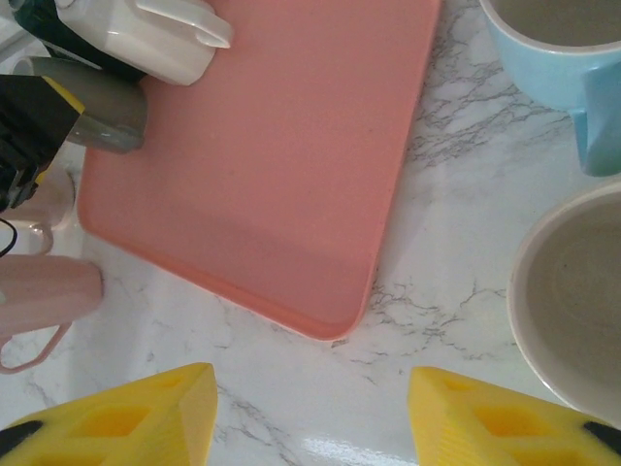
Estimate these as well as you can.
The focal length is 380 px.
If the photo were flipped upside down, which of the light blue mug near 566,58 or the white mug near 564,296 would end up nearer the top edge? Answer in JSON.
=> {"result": "the white mug"}
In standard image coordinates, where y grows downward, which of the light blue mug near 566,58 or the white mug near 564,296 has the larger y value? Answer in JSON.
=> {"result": "the white mug"}
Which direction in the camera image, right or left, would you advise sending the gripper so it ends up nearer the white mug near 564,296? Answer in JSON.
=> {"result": "right"}
